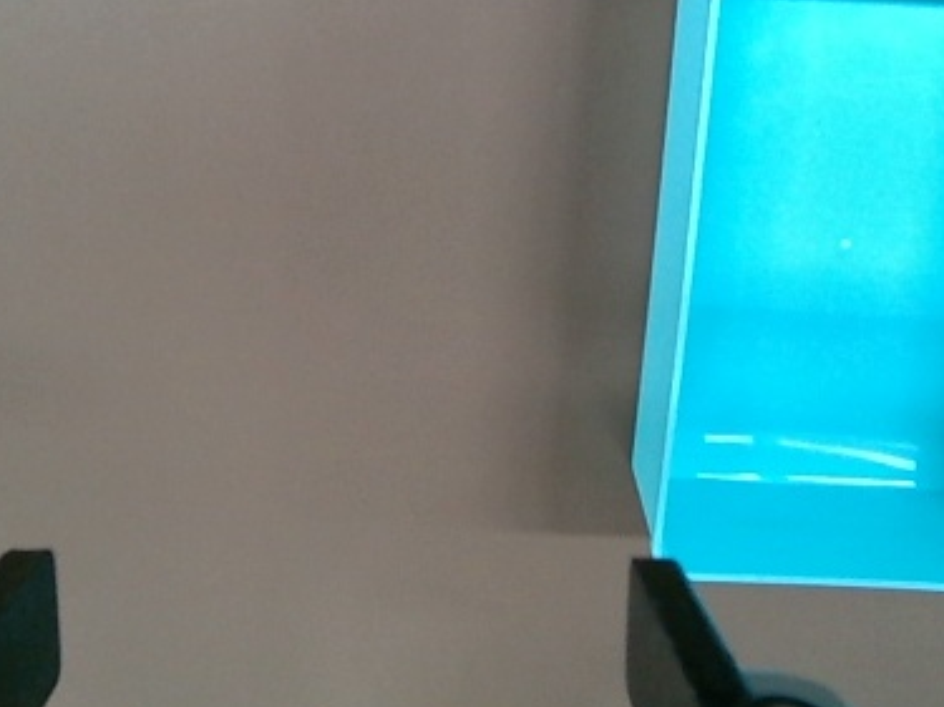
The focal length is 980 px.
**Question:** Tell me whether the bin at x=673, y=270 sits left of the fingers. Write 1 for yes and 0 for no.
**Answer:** 0

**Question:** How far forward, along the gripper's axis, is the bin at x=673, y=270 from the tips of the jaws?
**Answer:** 13.3 in

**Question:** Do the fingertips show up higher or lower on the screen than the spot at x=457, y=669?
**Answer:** higher

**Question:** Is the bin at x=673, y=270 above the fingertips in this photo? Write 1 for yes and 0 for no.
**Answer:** 1

